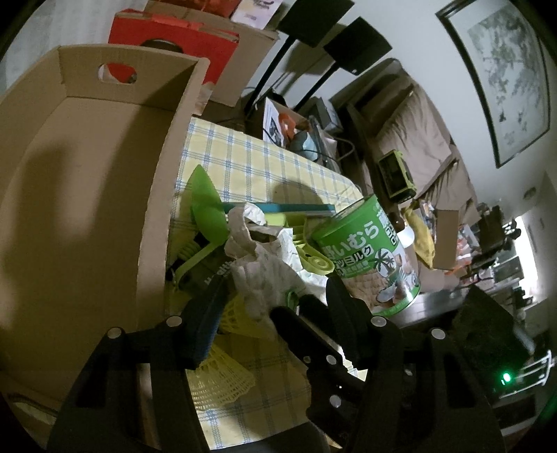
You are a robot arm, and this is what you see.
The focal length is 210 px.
<question>Between pixel [354, 226] and pixel [394, 116], what's the distance?
1: 81.3 centimetres
2: 165.8 centimetres</question>
<answer>1</answer>
<question>Between pixel [375, 71] and pixel [303, 94], what's the distance?
1: 67.3 centimetres
2: 39.1 centimetres</question>
<answer>2</answer>
<question>Between pixel [367, 169] and pixel [182, 274], what's the distance?
1: 16.6 centimetres
2: 71.8 centimetres
3: 34.6 centimetres</question>
<answer>2</answer>
<question>Nearer to camera: pixel [182, 274], or pixel [367, 169]?
1: pixel [367, 169]
2: pixel [182, 274]</question>
<answer>2</answer>
<question>Between pixel [354, 226] and pixel [452, 181], which is further from where the shot was taken?
1: pixel [452, 181]
2: pixel [354, 226]</question>
<answer>1</answer>
<question>depth from camera for pixel [375, 71]
1: 76.0 centimetres
2: 288.6 centimetres
3: 562.4 centimetres
4: 148.1 centimetres</question>
<answer>1</answer>
<question>What depth does the camera see pixel [303, 94] at?
1: 23.5 centimetres
2: 46.7 centimetres
3: 185.0 centimetres
4: 93.0 centimetres</question>
<answer>4</answer>
<question>Need depth of pixel [394, 116] from the camera.
1: 110.6 centimetres
2: 74.0 centimetres</question>
<answer>2</answer>
